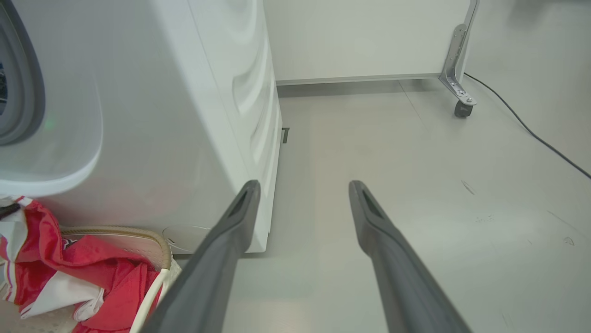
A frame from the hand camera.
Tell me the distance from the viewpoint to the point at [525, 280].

around 36.7 cm

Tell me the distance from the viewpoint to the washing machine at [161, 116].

around 22.3 cm

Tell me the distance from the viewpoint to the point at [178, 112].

around 22.0 cm

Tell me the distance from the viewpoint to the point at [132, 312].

around 32.4 cm

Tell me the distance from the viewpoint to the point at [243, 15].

around 38.6 cm

